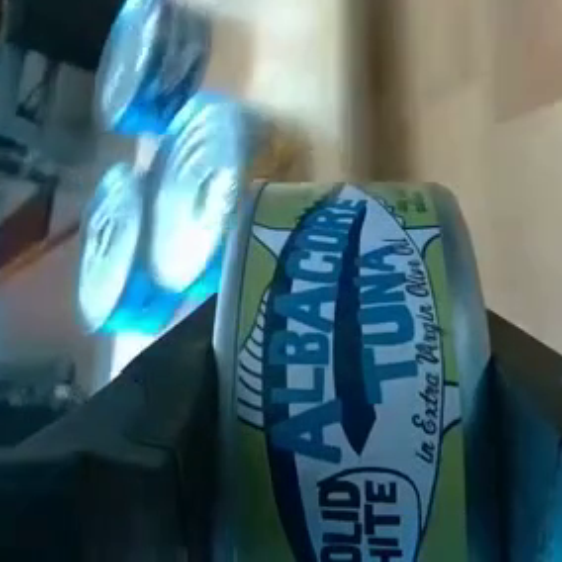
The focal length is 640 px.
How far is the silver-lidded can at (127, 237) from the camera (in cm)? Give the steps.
Physical size ≈ 8.4 cm
Edges: (127, 165), (127, 331)
Size in pixels = 331 − 165 = 166 px
Depth = focal length × physical size / size in pixels = 640 × 8.4 / 166 = 32.4 cm
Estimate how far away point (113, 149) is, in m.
3.107
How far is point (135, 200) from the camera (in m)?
0.314
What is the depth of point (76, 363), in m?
2.825
